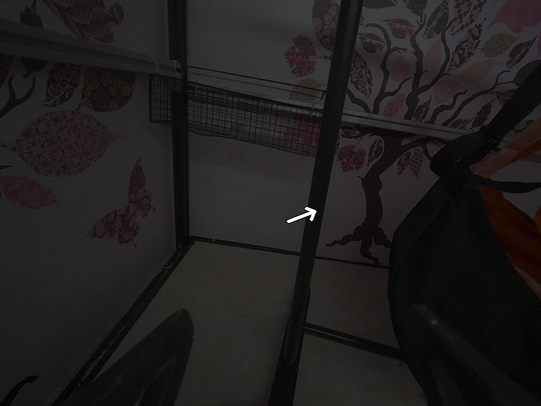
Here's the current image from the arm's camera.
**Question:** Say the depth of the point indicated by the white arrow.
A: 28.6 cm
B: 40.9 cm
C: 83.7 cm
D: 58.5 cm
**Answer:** A

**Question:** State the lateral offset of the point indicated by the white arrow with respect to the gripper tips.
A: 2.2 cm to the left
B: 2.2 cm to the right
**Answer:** B

